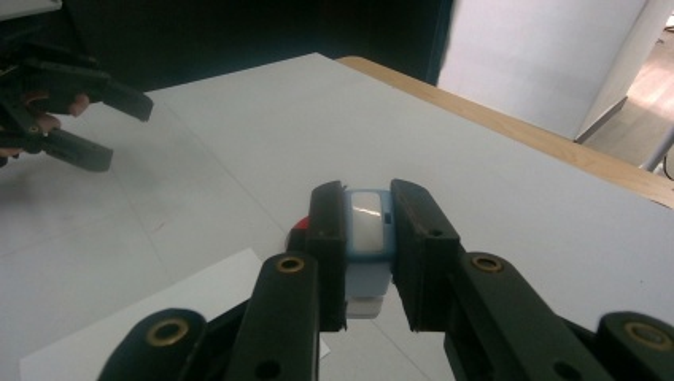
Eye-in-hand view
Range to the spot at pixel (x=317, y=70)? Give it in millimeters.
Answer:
571 mm
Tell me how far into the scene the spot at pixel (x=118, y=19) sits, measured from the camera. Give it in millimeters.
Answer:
985 mm
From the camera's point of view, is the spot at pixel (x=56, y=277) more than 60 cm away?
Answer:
no
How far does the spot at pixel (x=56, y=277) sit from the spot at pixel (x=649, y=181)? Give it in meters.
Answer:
0.576 m
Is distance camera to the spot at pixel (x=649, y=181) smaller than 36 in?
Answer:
yes
